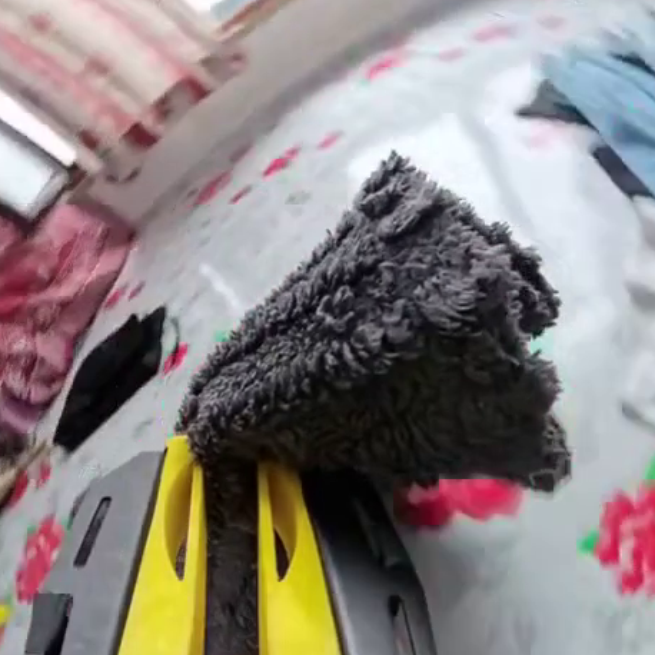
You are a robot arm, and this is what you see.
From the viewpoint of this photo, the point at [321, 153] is 107.3 cm away.
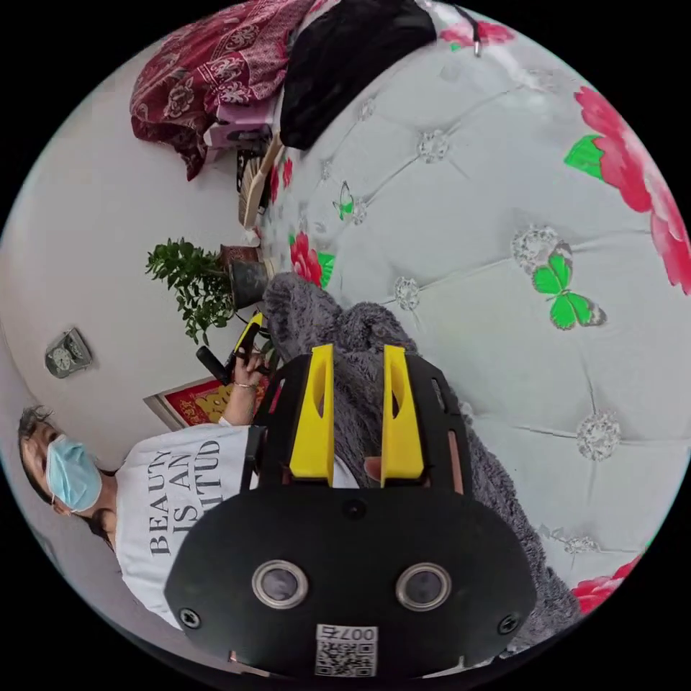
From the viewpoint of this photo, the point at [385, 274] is 20.5 cm away.
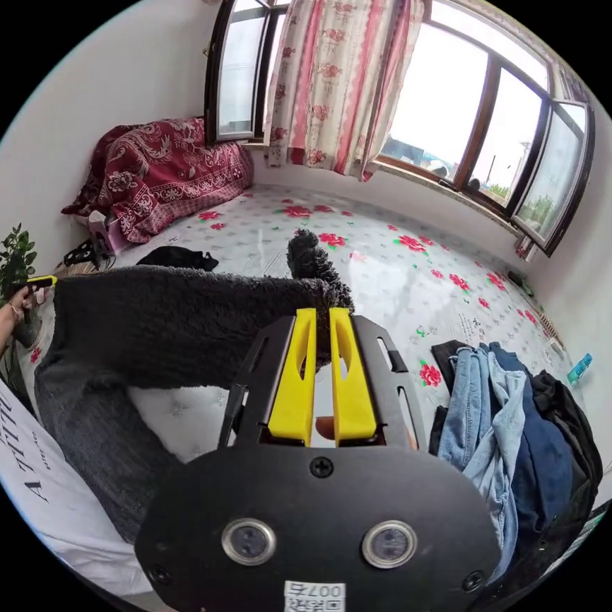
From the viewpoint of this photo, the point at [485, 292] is 91.2 cm away.
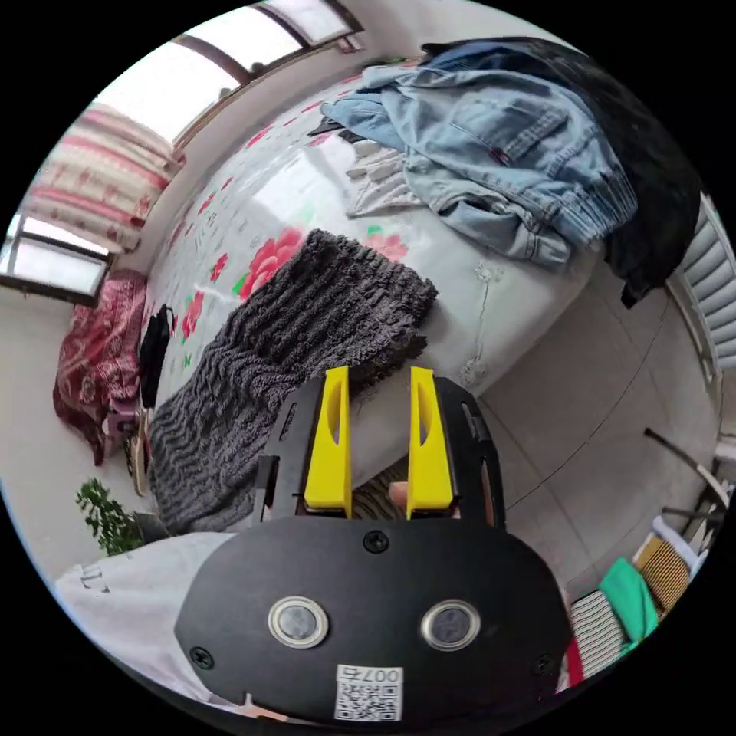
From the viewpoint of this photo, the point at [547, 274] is 18.1 cm away.
